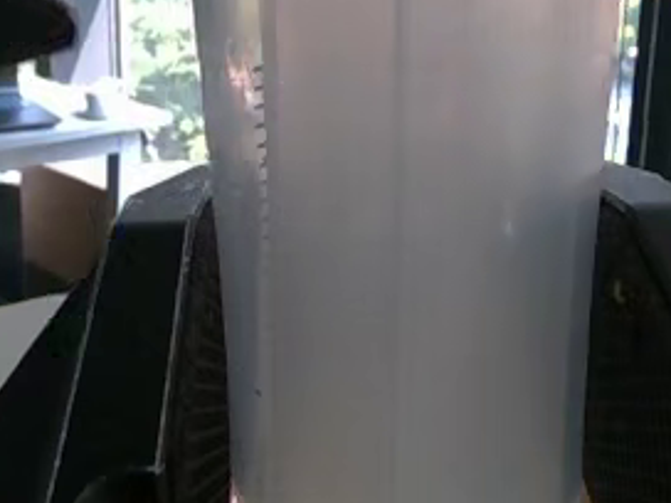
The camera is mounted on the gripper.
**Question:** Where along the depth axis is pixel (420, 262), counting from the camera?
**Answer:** roughly 7.6 cm

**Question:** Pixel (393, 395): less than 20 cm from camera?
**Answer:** yes

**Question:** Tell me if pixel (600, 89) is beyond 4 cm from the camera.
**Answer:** yes

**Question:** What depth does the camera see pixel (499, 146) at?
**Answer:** roughly 7.3 cm

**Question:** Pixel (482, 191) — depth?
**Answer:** roughly 7.4 cm

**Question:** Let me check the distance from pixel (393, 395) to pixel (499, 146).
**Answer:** roughly 2.2 cm

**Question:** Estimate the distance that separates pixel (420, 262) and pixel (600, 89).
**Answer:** roughly 1.9 cm

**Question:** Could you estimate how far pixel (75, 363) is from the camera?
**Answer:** roughly 6.8 cm

